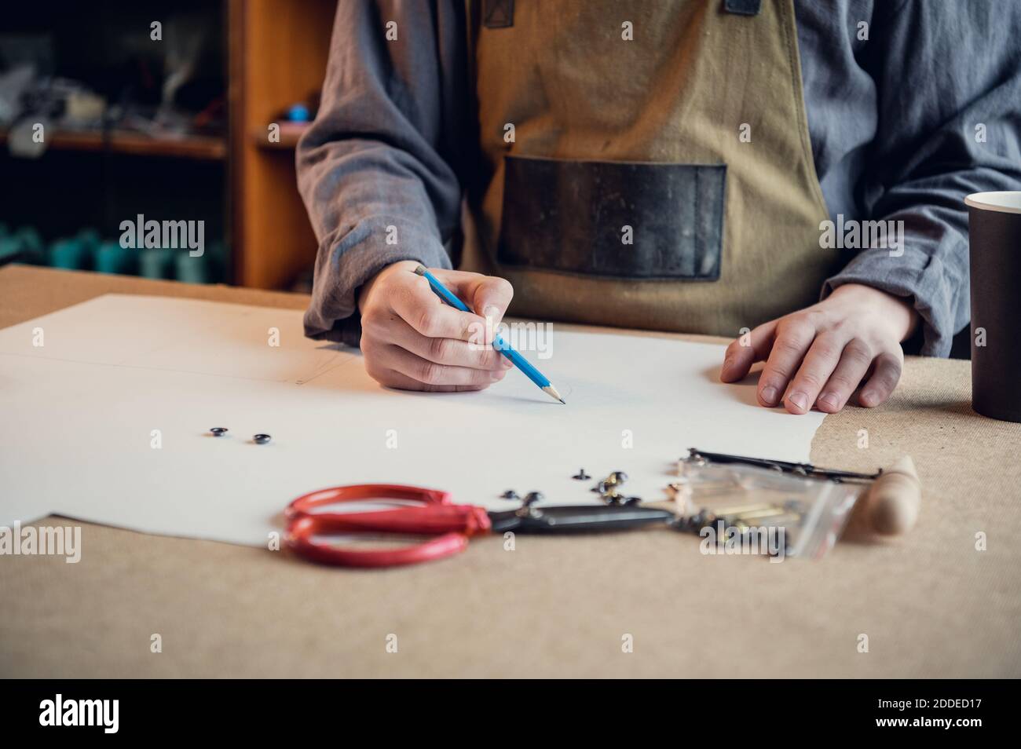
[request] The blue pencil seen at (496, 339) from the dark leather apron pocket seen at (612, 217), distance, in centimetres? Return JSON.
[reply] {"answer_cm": 26.6}
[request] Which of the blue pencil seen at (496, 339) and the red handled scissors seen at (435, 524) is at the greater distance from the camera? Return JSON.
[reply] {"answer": "blue pencil"}
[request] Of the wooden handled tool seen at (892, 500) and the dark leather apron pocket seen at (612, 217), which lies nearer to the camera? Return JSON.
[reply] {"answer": "wooden handled tool"}
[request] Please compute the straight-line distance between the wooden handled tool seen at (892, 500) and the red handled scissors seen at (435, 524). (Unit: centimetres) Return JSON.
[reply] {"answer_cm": 25.0}
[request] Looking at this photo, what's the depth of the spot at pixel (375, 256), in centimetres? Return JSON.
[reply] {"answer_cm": 113.2}
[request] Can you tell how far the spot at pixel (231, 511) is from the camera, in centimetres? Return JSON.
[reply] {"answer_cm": 85.7}
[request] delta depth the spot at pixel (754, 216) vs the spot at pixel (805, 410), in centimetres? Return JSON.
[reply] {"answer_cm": 23.7}
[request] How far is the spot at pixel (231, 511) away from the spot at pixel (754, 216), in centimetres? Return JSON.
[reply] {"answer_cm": 58.2}
